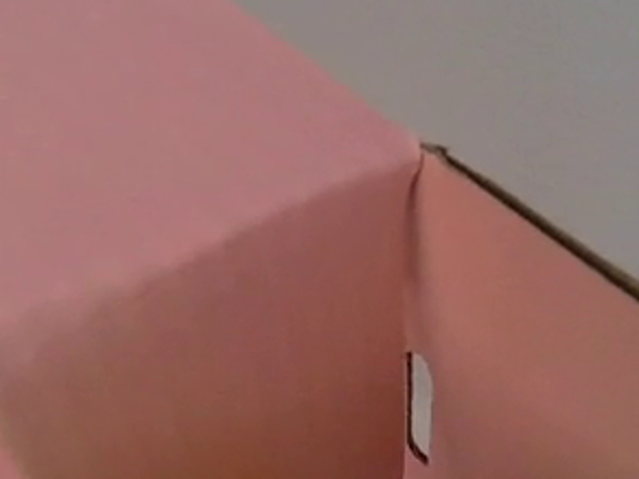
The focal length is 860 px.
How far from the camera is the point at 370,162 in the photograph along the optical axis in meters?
0.076

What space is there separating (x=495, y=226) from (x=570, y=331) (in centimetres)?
1.1

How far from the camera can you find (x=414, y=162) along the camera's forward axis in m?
0.077

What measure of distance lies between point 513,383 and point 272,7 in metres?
0.231

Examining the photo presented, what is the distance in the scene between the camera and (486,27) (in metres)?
0.283

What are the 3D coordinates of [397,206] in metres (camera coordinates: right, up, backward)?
(0.007, 0.003, -0.079)

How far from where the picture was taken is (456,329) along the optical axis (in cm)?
8.5

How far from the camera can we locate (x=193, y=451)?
0.257ft

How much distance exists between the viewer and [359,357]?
0.285 feet

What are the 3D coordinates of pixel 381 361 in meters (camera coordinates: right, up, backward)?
(0.007, -0.013, -0.090)

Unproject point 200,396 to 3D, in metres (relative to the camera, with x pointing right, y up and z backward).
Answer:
(-0.011, -0.014, -0.076)

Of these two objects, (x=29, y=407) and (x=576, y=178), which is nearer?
(x=29, y=407)

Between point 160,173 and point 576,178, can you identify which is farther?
point 576,178

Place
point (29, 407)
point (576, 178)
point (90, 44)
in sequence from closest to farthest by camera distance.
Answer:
point (29, 407) → point (90, 44) → point (576, 178)

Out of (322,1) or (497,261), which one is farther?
(322,1)

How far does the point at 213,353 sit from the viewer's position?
74 millimetres

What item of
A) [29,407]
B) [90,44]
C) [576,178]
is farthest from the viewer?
[576,178]

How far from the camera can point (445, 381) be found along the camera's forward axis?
91 mm

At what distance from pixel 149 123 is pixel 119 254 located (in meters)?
0.016

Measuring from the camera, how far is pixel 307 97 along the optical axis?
0.266ft
